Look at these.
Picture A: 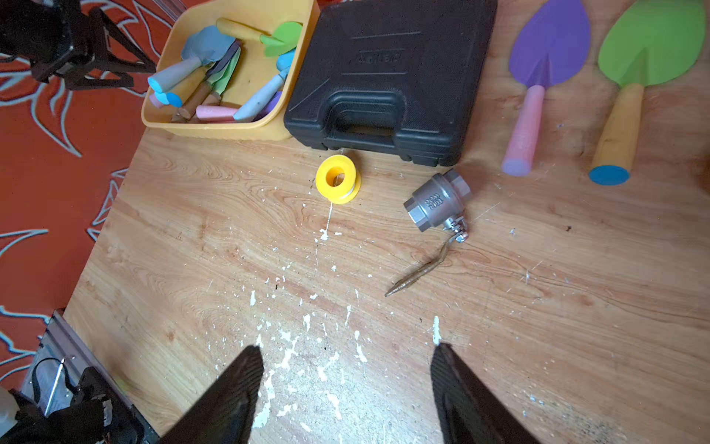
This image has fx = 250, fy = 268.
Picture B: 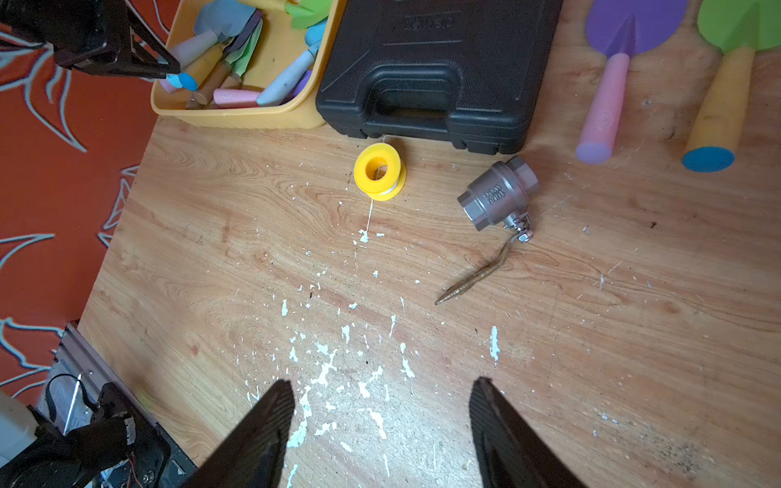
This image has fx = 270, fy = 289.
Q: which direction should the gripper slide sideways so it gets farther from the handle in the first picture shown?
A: left
